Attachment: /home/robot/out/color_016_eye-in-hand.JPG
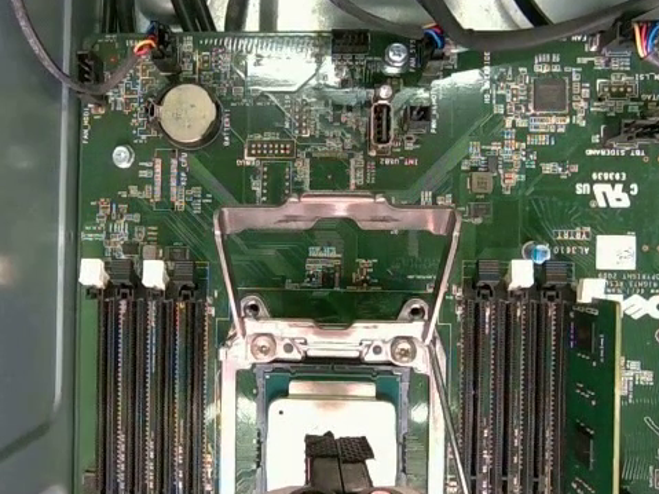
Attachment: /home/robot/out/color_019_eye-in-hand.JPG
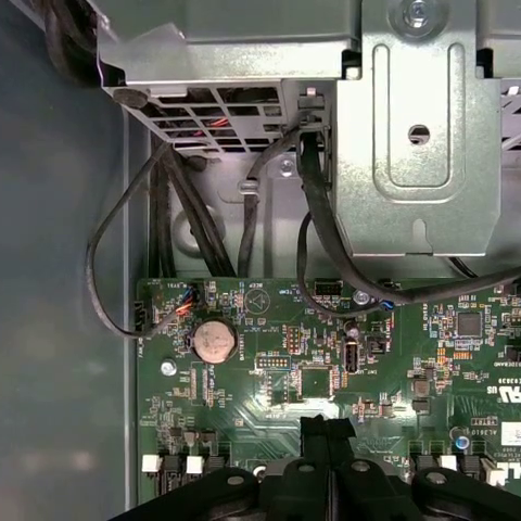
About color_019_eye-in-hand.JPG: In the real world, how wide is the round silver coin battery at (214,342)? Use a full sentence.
The round silver coin battery at (214,342) is roughly 2.1 centimetres across.
